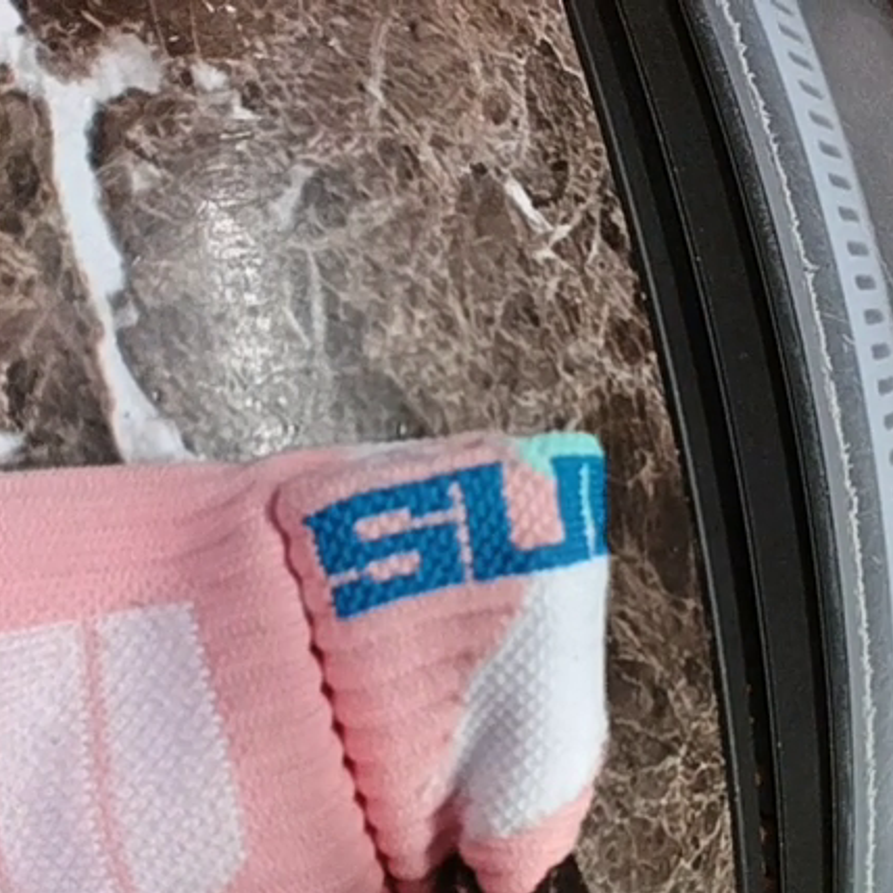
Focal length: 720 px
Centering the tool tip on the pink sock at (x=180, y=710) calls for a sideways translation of 0.036 m to the left.
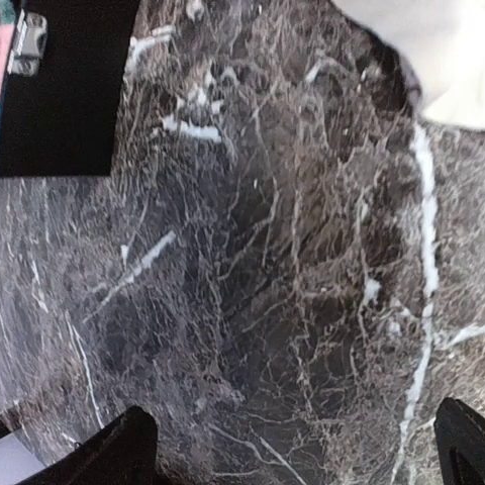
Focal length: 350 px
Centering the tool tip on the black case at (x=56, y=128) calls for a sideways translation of 0.120 m to the left.
